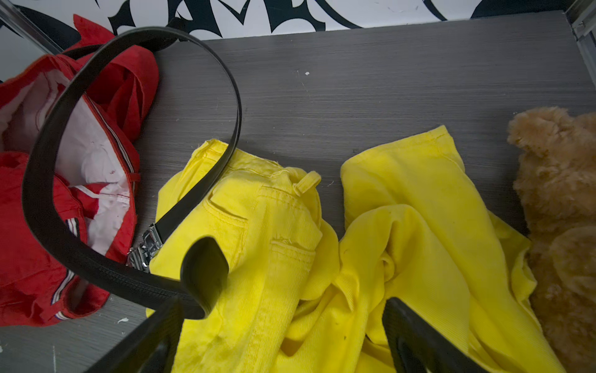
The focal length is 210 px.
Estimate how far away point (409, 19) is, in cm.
37.9
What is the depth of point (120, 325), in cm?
28.7
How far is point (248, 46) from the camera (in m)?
0.462
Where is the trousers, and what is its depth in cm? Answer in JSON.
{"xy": [425, 249], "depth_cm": 19.3}
